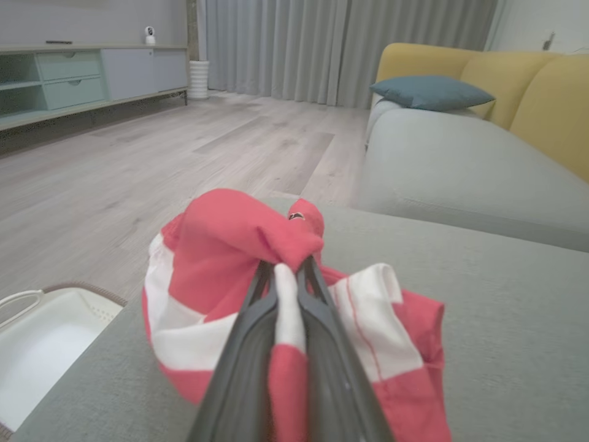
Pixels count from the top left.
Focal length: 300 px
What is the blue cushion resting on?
The blue cushion is on the seat of the grey and yellow sofa.
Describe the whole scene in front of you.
You are in a living room with a pale wood-look floor, a grey and yellow sofa, a low cabinet and grey curtains at the back. Your gripper is holding a bunched-up red and white piece of fabric over a grey upholstered surface. A white container with a handle sits at the lower left.
Estimate the distance between the camera and the spot at x=372, y=67. (in metres)
3.36
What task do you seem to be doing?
Picking up a piece of clothing or cloth
Report the depth value at the curtains at pixel x=323, y=49. (in metres)
3.37
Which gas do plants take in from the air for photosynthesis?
Carbon dioxide
